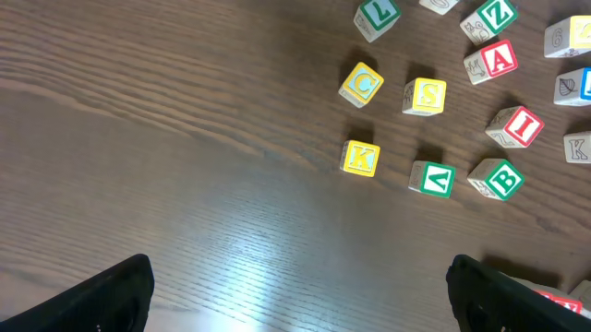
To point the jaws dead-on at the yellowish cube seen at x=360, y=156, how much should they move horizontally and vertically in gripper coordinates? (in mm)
60 mm right; 45 mm down
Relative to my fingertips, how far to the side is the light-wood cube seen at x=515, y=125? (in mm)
209 mm right
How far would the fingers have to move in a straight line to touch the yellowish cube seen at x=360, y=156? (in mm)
about 204 mm
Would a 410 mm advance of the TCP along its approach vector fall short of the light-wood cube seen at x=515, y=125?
no
